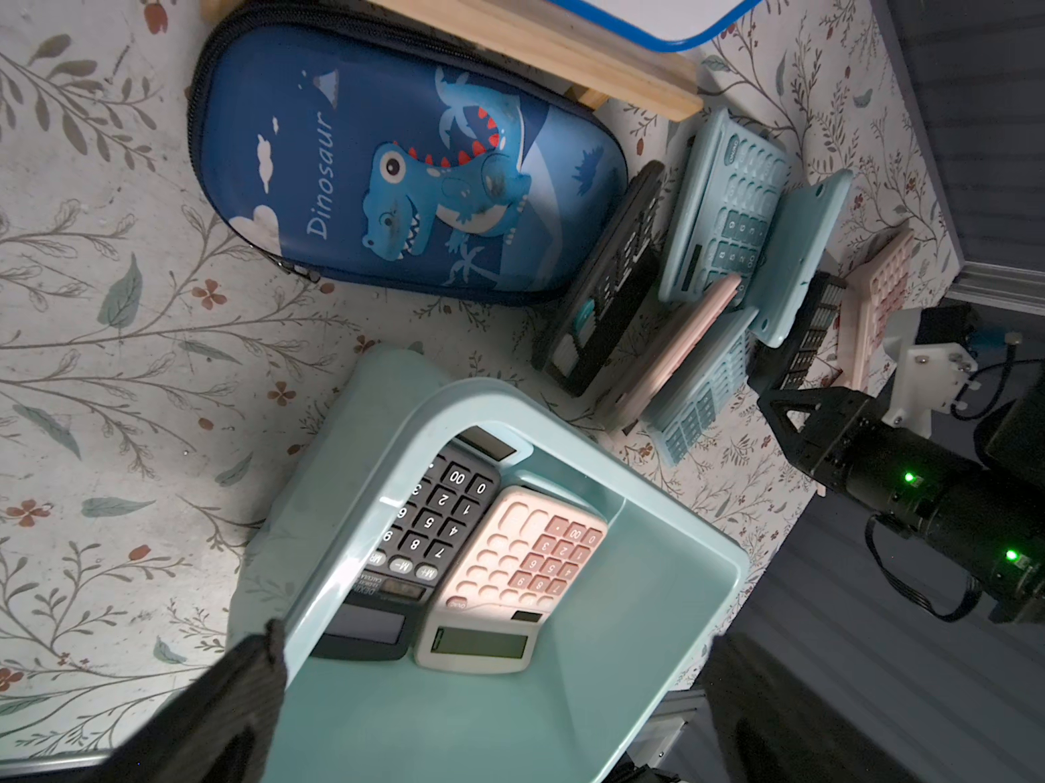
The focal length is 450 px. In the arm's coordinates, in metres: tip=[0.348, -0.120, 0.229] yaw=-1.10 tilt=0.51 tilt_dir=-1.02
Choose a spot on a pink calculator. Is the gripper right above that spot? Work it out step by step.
Pink calculator: pixel (532, 545)
Spot straight below the gripper: (388, 482)
Gap right in the image ≈ 0.125 m
Gap up in the image ≈ -0.149 m
Image right, in the arm's axes = (cos(yaw), sin(yaw)) = (cos(-1.10), sin(-1.10)) = (0.454, -0.891)
Image up, in the arm's axes = (-sin(yaw), cos(yaw)) = (0.891, 0.454)
Move = gap right * image right + gap up * image up = 0.125 * (0.454, -0.891) + (-0.149) * (0.891, 0.454) = (-0.076, -0.179) m
Goal = tip + move = (0.348, -0.120) + (-0.076, -0.179) = (0.272, -0.299) m
Length of the move = sqrt((-0.076)^2 + (-0.179)^2) = 0.194 m
Lined up (within 0.02 m)? 0.194 >= 0.02, so no
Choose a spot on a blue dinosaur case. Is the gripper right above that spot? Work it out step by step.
Blue dinosaur case: pixel (402, 168)
Spot straight below the gripper: (388, 482)
Gap right in the image ≈ 0.049 m
Gap up in the image ≈ 0.091 m
Image right, in the arm's axes = (cos(yaw), sin(yaw)) = (cos(-1.10), sin(-1.10)) = (0.454, -0.891)
Image up, in the arm's axes = (-sin(yaw), cos(yaw)) = (0.891, 0.454)
Move = gap right * image right + gap up * image up = 0.049 * (0.454, -0.891) + 0.091 * (0.891, 0.454) = (0.103, -0.002) m
Goal = tip + move = (0.348, -0.120) + (0.103, -0.002) = (0.451, -0.122) m
Length of the move = sqrt(0.103^2 + (-0.002)^2) = 0.103 m
Lined up (within 0.02 m)? 0.103 >= 0.02, so no
